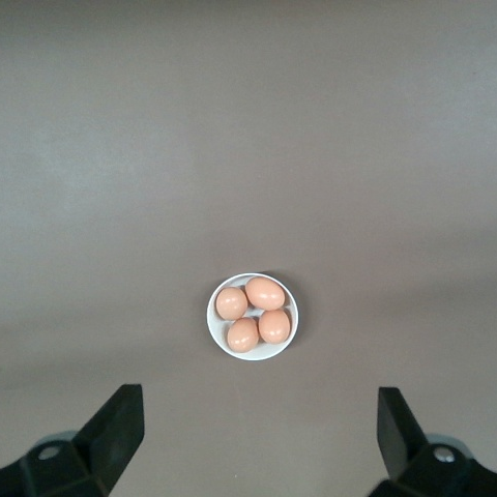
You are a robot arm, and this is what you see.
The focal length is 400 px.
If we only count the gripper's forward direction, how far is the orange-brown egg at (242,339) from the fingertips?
0.33 meters.
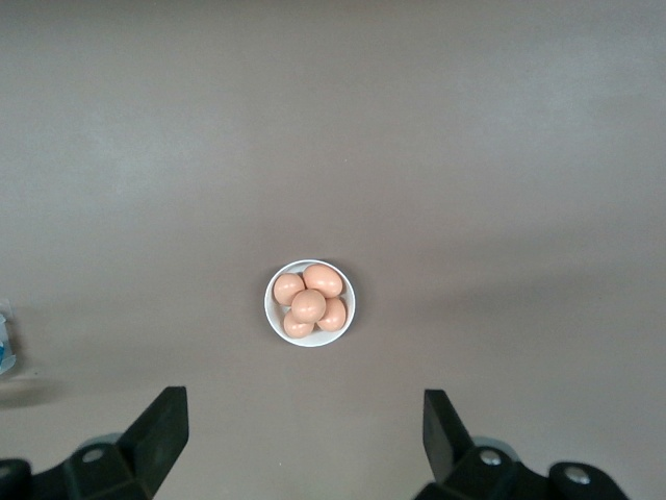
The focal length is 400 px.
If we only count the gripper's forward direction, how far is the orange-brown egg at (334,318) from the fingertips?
0.35 meters.
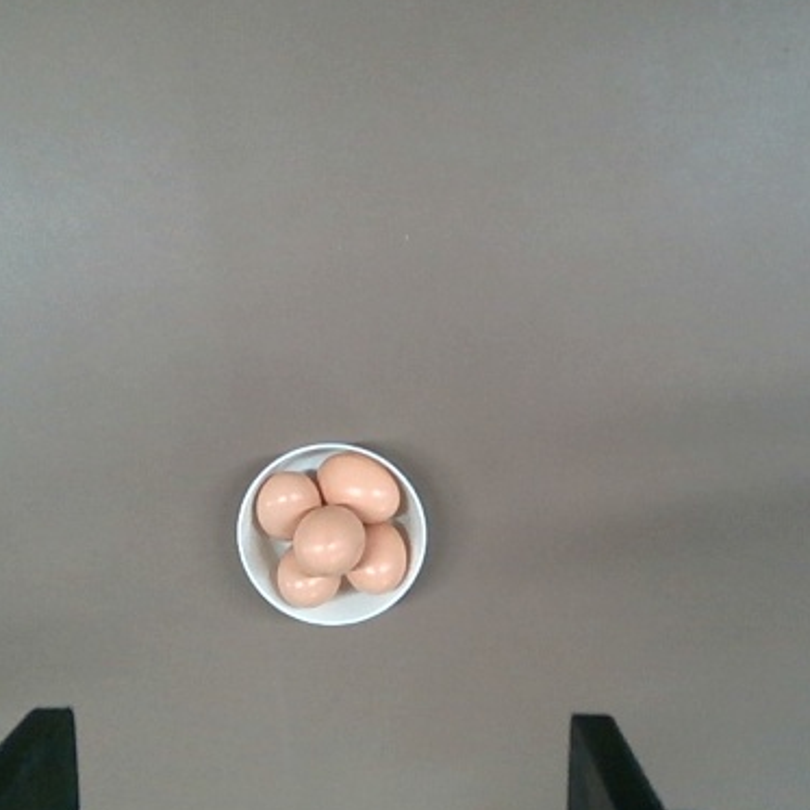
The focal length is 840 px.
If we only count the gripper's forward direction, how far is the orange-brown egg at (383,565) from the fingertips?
0.35 meters.
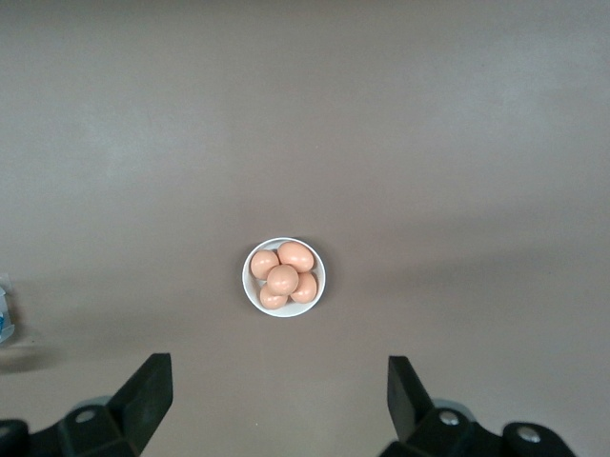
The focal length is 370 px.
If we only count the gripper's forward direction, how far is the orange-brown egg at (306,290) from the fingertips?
0.35 meters.
